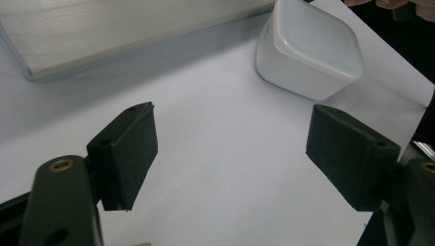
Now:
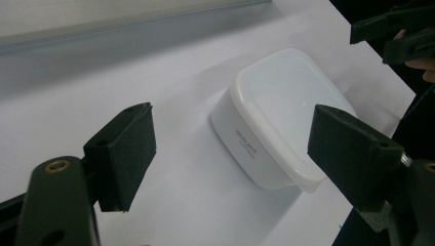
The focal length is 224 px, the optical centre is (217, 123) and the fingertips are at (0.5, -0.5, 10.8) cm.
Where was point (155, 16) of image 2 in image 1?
[180, 33]
